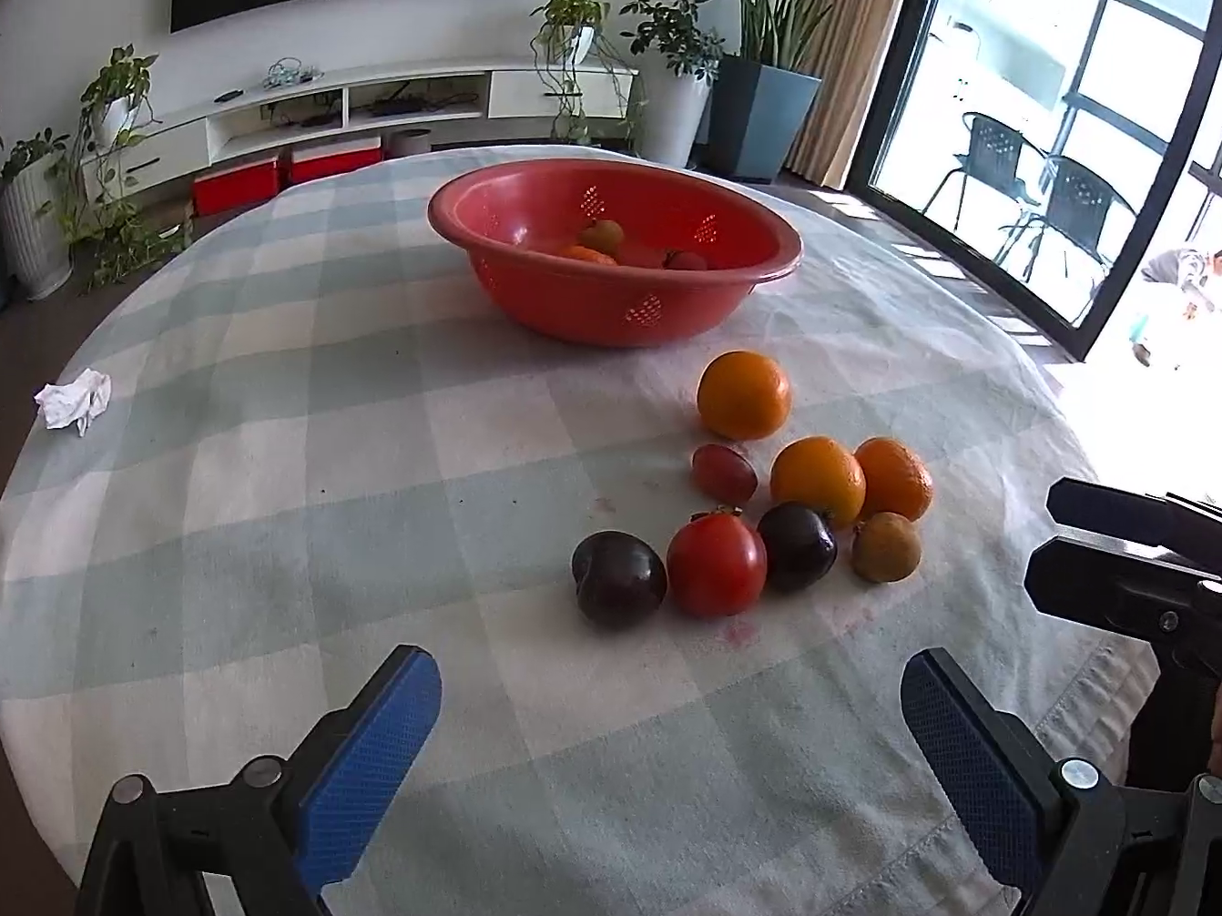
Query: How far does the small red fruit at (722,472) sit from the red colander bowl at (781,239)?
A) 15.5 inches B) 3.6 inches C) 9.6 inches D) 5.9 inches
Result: D
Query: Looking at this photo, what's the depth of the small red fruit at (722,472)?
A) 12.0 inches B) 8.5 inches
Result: B
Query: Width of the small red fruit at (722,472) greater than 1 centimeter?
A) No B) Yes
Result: B
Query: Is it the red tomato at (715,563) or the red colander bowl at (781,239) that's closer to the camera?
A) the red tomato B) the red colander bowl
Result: A
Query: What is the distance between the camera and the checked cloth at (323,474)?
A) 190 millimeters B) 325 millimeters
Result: A
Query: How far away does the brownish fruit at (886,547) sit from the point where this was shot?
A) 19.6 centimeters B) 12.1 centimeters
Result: A
